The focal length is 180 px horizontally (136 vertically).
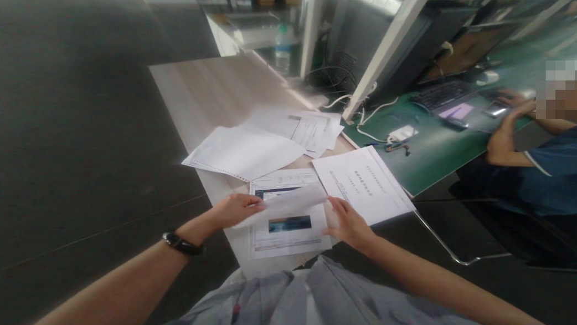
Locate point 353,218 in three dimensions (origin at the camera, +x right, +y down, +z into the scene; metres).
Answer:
(0.143, 0.161, 0.384)

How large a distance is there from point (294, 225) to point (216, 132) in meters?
0.48

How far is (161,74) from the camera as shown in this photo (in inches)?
31.66

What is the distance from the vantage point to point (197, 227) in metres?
0.29

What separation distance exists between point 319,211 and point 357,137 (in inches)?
14.84

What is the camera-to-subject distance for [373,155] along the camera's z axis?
0.59 metres

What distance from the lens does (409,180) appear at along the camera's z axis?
1.810ft

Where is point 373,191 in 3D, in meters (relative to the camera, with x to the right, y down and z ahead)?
(0.274, 0.121, 0.550)

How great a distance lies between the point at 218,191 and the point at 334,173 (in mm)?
361

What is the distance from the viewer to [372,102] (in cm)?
62.9

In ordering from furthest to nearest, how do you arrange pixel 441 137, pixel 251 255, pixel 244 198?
1. pixel 441 137
2. pixel 251 255
3. pixel 244 198

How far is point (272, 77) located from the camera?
77.3cm

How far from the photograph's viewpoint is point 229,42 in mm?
1001

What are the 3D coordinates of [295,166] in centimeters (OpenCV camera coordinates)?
(2.6, 1.4, 58.3)

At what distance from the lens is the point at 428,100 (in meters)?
0.72

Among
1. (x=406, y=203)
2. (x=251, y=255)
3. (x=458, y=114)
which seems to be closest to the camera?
(x=251, y=255)

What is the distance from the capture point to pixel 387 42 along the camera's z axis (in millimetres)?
347

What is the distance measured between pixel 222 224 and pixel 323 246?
0.30 meters

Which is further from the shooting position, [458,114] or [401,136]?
[458,114]

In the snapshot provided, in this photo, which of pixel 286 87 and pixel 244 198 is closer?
pixel 244 198

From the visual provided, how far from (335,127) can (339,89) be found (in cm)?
22.8

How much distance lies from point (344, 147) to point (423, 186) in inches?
12.42

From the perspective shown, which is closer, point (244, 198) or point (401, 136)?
point (244, 198)
